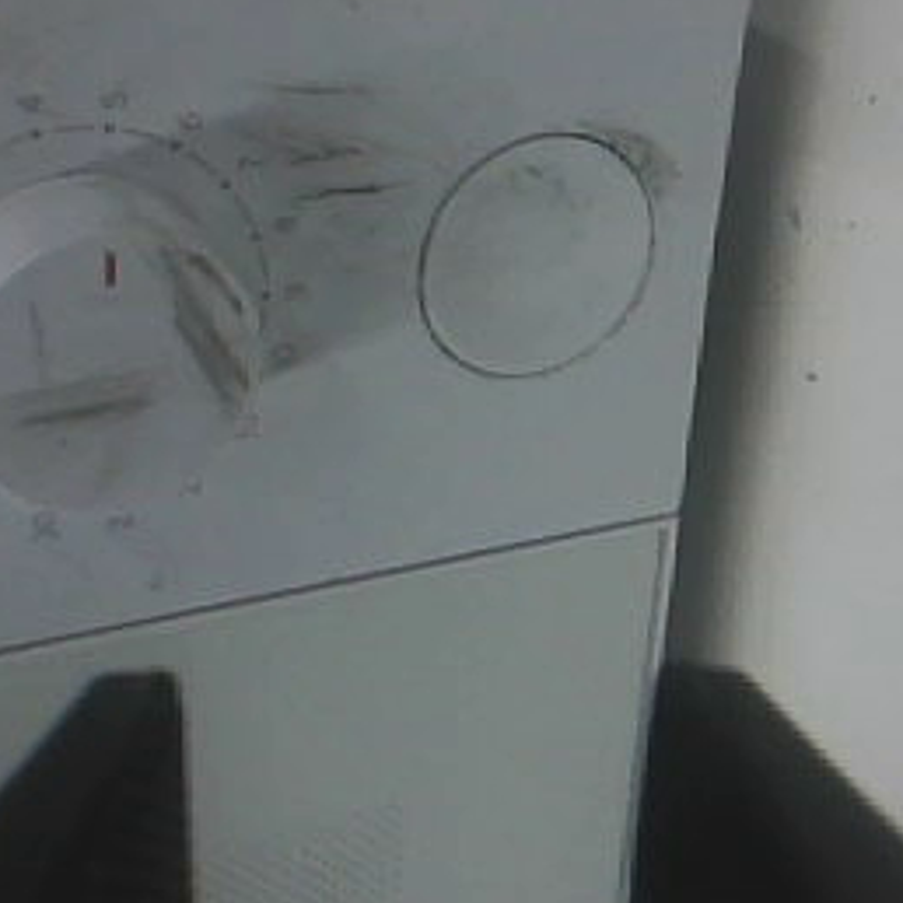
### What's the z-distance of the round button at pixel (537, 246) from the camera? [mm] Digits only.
233

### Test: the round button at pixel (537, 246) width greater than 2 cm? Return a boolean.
true

